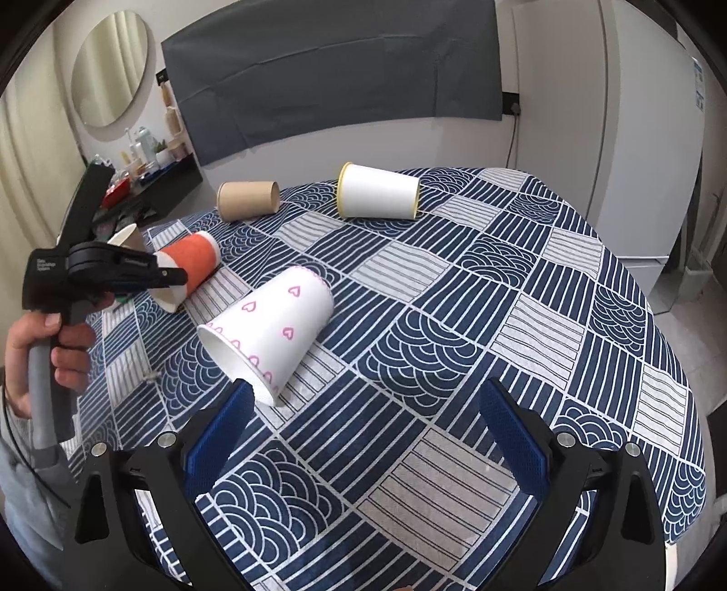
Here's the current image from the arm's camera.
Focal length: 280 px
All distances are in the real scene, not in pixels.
The distance from the point at (509, 361) to the point at (259, 450) is 19 cm.
The point at (259, 450) is at a depth of 17 cm.
When the point at (411, 407) and the point at (418, 156) are compared by camera distance, the farther is the point at (418, 156).
